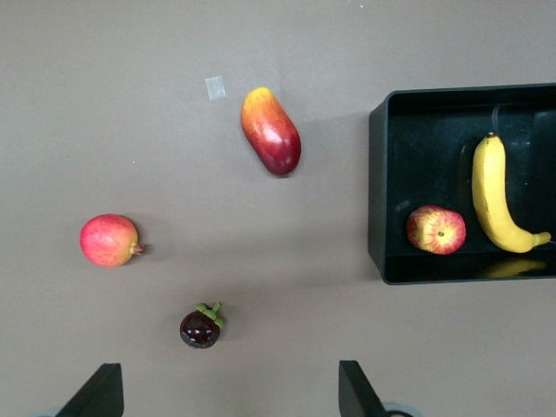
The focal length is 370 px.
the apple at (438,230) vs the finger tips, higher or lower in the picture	higher
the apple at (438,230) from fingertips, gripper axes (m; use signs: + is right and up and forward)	+0.26, +0.03, +0.34
